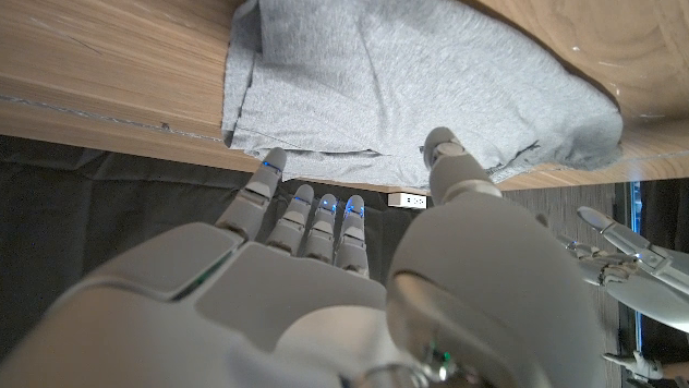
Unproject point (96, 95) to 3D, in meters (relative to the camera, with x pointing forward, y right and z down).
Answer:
(0.266, -0.278, -0.102)

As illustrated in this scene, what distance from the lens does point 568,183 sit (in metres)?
0.592

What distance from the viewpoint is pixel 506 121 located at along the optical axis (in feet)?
0.843

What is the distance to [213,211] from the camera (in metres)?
0.618

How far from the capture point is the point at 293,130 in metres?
0.330

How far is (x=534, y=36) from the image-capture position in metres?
0.159

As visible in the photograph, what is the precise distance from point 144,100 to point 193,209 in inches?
15.00

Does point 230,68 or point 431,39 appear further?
point 230,68

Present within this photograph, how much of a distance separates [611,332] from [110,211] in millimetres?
2196

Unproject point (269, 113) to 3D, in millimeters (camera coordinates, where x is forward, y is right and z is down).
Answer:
(278, -86, -85)

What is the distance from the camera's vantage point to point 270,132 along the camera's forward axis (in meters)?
0.331

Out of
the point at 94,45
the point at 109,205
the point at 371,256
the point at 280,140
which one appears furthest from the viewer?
the point at 371,256

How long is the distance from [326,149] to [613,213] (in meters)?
1.781

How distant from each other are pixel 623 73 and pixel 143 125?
538mm

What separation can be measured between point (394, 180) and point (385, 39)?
46.7cm

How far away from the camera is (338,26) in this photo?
0.150 meters

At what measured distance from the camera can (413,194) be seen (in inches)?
35.82

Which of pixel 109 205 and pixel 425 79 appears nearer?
pixel 425 79

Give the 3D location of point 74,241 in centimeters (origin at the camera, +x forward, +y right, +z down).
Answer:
(48.4, -55.7, 9.1)

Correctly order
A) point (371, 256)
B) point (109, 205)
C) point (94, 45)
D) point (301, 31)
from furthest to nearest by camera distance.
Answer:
point (371, 256) → point (109, 205) → point (94, 45) → point (301, 31)

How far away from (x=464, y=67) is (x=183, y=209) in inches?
25.31

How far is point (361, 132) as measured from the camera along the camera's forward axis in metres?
0.321

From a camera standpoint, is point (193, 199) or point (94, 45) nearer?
point (94, 45)
